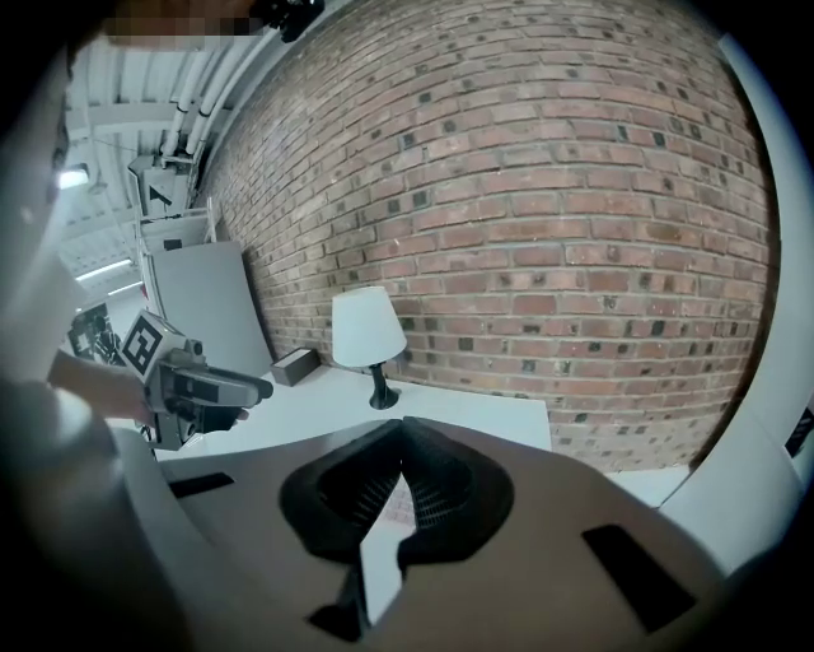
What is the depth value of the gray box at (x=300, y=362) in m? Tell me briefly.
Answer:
About 0.794 m from the camera.
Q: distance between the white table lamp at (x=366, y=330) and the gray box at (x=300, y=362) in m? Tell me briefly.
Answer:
~0.530 m
